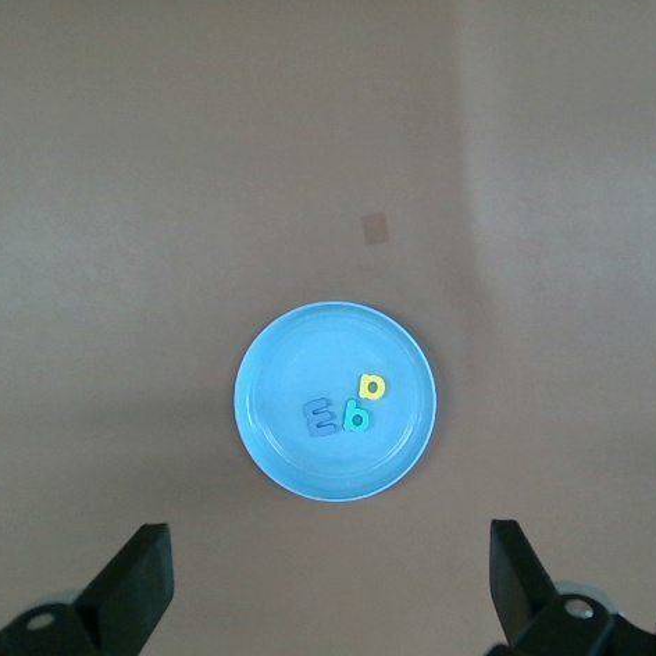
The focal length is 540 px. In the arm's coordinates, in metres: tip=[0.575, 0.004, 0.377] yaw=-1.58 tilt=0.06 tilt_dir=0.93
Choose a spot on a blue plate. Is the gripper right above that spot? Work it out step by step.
Blue plate: pixel (337, 392)
Going straight down, the gripper lands at: (375, 369)
Gap right in the image: about -0.039 m
Gap up in the image: about -0.023 m
Image right, in the arm's axes = (cos(yaw), sin(yaw)) = (cos(-1.58), sin(-1.58)) = (-0.009, -1.000)
Image up, in the arm's axes = (-sin(yaw), cos(yaw)) = (1.000, -0.009)
Move = gap right * image right + gap up * image up = -0.039 * (-0.009, -1.000) + (-0.023) * (1.000, -0.009) = (-0.023, 0.039) m
Target = tip + move = (0.575, 0.004) + (-0.023, 0.039) = (0.552, 0.043) m
Distance to move = sqrt((-0.023)^2 + 0.039^2) = 0.045 m
Lined up (within 0.02 m)? 0.045 >= 0.02, so no
